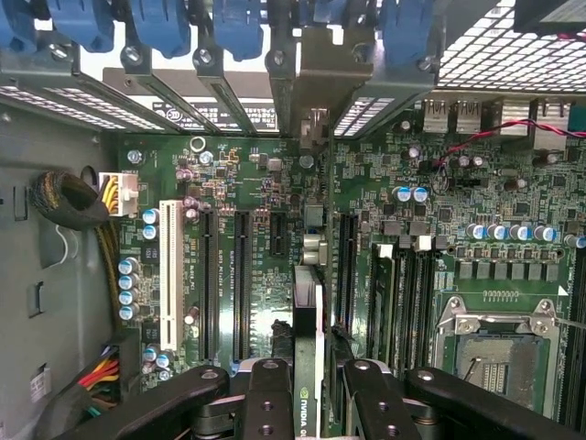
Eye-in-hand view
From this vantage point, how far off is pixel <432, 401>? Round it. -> 9cm.
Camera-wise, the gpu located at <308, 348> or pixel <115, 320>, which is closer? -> The gpu located at <308, 348>.
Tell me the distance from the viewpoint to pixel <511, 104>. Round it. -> 18cm.
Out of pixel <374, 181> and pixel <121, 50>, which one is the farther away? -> Pixel <374, 181>.
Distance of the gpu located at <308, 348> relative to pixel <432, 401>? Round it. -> 5cm.
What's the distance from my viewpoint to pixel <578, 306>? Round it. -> 22cm.
